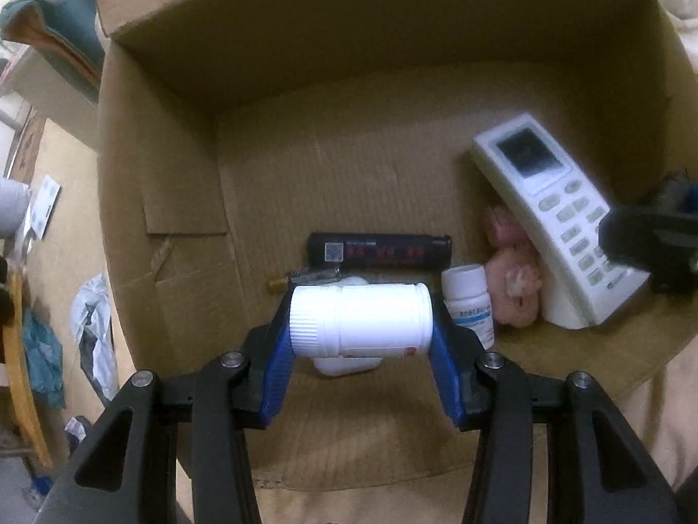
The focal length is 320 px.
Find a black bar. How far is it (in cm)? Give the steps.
Position in the image: (380, 249)
Edges: (306, 249), (451, 253)
Size in pixels = √((451 - 306)² + (253 - 249)²) = 145 px
Real size ≈ 8.0 cm
Distance from the camera = focal length × real size / size in pixels = 320 × 8.0 / 145 = 17.7 cm
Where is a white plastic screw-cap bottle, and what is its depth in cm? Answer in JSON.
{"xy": [361, 320], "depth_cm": 9.7}
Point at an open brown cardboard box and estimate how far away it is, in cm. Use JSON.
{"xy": [161, 176], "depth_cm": 11.7}
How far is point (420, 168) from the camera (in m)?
0.181
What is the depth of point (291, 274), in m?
0.173
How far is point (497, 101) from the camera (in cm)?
18.3
